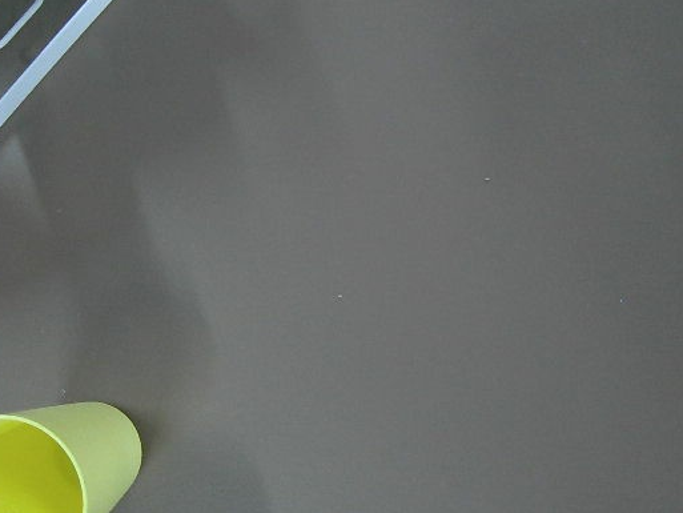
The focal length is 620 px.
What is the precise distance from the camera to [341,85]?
0.34 metres

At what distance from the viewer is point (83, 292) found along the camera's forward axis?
35.2 centimetres

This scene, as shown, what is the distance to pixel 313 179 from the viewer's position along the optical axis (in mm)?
341

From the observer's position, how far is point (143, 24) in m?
0.35

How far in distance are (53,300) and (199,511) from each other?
14.4 cm

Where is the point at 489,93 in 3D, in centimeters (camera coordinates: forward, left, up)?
(33.3, -7.9, 8.7)

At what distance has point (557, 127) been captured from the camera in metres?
0.33

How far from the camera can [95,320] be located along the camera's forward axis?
0.35 metres

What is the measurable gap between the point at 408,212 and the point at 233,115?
11.1cm

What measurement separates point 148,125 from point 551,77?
0.22 meters

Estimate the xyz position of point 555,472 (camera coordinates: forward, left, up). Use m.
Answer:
(0.321, -0.112, -0.113)

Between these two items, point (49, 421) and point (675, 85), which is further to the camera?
point (675, 85)

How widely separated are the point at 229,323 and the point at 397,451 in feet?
0.38

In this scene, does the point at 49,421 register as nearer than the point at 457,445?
Yes

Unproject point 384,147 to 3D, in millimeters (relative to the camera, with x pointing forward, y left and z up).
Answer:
(338, -23, 59)

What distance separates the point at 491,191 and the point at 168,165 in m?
0.18

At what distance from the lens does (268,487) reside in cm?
33.6

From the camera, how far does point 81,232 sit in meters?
0.35

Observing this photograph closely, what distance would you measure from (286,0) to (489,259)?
0.18 metres

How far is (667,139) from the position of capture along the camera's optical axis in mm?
323
